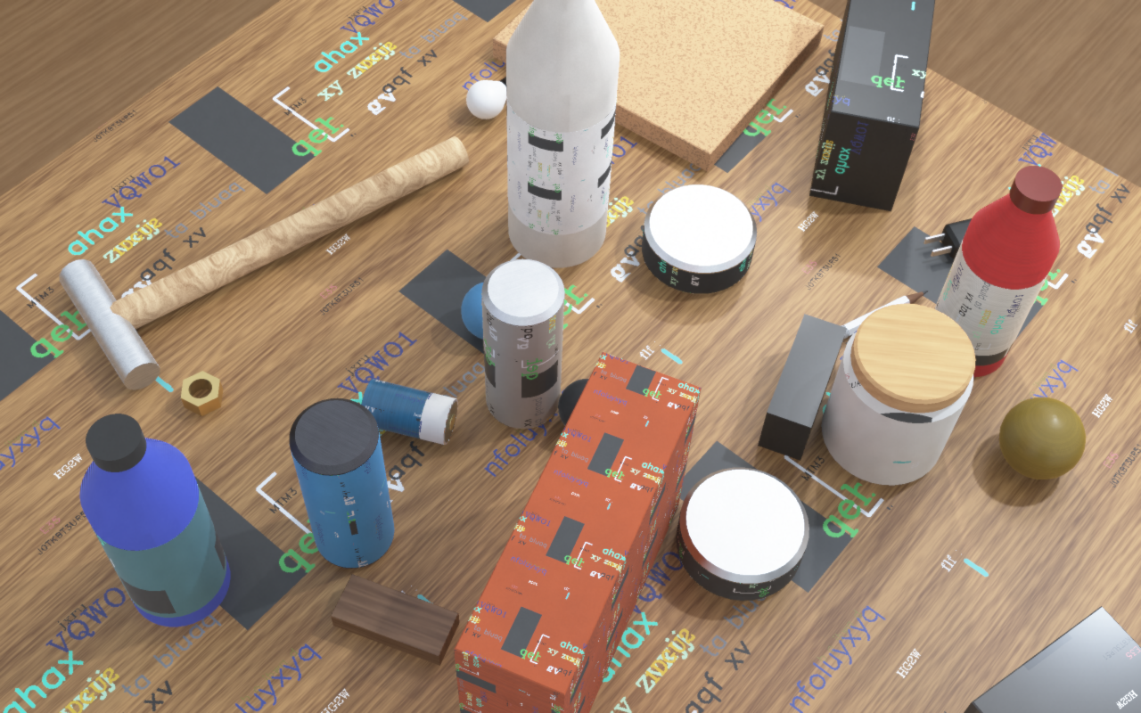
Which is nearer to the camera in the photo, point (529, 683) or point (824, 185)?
point (529, 683)

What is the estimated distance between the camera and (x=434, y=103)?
117.8cm

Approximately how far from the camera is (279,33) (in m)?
1.219

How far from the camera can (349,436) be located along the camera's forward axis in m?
0.844

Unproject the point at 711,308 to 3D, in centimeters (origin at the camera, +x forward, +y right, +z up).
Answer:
(107.0, 10.6, 3.6)

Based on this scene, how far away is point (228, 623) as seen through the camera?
0.919 metres

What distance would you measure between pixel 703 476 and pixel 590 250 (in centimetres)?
20.5

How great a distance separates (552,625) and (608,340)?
32.8cm

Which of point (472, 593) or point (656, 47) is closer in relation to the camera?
point (472, 593)

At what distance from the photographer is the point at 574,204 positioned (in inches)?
40.45

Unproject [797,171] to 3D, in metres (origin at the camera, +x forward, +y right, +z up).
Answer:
(1.148, 0.183, 0.149)

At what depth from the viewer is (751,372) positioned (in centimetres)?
103.9

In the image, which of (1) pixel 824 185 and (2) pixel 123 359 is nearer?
(2) pixel 123 359

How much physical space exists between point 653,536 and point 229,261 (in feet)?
1.275

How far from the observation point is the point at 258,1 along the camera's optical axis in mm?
2564

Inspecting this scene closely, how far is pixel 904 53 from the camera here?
1.089 m

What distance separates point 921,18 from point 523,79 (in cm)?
36.0
